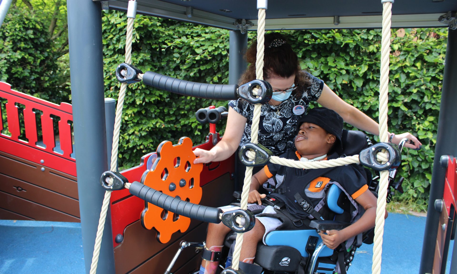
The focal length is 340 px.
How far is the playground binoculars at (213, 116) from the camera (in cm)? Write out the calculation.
Edge pixels: (195, 116), (228, 113)
Real size ≈ 22.9 cm
Apparent size = √((228 − 195)² + (116 − 113)²) = 33 px
Distance from the camera = focal length × real size ÷ apparent size = 340 × 22.9 ÷ 33 = 235.9 cm
